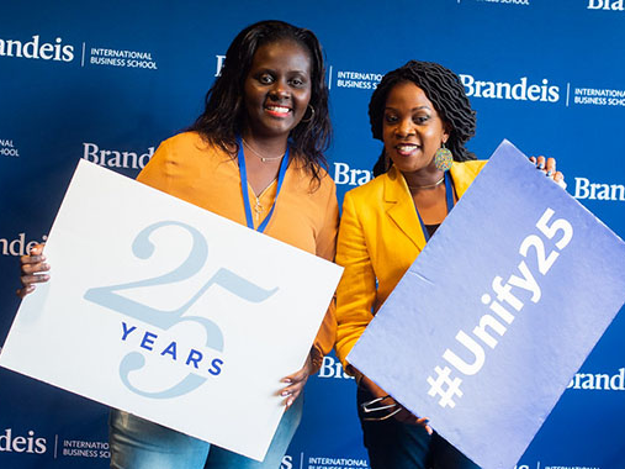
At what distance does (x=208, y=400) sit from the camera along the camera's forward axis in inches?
50.8

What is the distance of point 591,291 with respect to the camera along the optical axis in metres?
1.26

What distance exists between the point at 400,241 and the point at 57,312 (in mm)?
811

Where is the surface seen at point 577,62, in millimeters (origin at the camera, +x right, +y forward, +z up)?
(1137, 2426, 738)

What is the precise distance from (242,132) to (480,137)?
1.33 metres

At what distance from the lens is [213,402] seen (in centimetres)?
129

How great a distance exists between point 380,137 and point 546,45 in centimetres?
135

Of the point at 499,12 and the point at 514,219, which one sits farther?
the point at 499,12

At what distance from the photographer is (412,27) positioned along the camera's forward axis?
7.75 feet

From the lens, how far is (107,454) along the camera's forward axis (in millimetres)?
2413

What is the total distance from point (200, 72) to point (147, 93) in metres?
0.23

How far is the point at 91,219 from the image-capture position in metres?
1.26

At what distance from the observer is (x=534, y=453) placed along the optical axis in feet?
8.29

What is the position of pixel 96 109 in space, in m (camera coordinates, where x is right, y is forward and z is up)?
(-0.88, 2.28, 0.51)

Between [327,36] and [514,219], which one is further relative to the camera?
[327,36]

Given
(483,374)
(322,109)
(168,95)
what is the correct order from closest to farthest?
(483,374), (322,109), (168,95)

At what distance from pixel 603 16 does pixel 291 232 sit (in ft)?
6.26

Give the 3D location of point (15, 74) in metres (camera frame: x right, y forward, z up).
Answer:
(-1.21, 2.26, 0.65)

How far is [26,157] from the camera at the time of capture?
2.28m

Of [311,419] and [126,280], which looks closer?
[126,280]

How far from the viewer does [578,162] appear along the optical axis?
96.7 inches

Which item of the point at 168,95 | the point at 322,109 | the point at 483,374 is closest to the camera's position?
the point at 483,374

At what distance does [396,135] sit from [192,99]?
1224 mm
